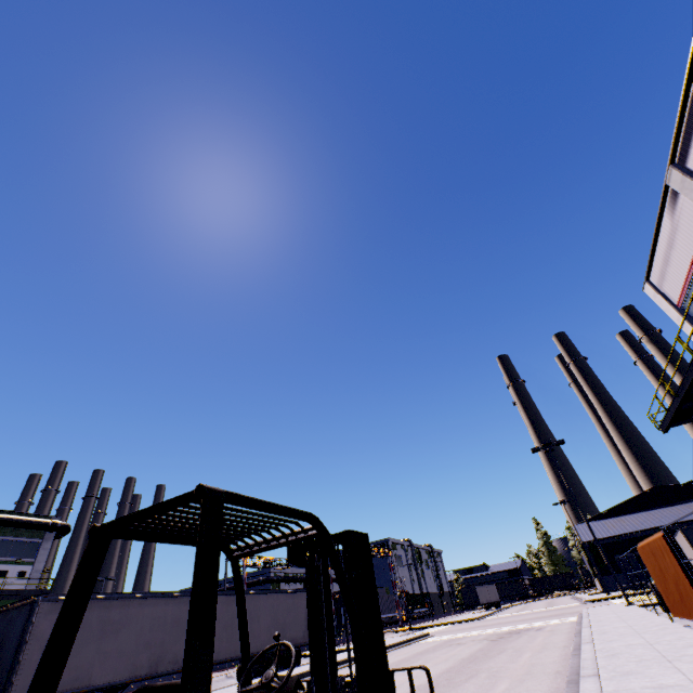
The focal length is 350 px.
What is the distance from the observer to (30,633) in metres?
11.5

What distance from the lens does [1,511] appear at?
115 feet

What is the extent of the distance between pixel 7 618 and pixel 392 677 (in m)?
17.3

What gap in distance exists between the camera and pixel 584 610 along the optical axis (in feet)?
73.9

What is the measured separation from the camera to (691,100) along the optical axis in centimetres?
1291

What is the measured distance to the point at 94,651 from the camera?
12617mm

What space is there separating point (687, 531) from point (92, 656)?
155 ft

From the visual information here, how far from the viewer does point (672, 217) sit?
16.5 metres

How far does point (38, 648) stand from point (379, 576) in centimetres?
8069

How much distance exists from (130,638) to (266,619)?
25.8 feet

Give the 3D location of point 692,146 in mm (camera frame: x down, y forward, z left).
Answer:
(-7932, 13758, -13736)

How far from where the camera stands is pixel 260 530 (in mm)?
2299

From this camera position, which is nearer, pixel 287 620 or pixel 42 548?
pixel 287 620

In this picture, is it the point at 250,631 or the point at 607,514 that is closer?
the point at 250,631

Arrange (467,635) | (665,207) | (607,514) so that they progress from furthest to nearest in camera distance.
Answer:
(607,514)
(467,635)
(665,207)

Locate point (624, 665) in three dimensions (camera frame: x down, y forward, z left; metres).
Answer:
(6.32, 6.87, -5.51)

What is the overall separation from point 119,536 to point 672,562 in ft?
40.7

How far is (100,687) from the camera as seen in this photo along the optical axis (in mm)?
12320

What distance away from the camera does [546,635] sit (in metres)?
16.2

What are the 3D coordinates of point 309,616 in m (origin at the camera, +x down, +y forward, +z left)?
(2.09, 2.68, 0.29)

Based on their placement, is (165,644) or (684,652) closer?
(684,652)

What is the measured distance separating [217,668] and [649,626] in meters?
25.1

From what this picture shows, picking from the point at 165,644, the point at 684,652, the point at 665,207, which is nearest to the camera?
the point at 684,652
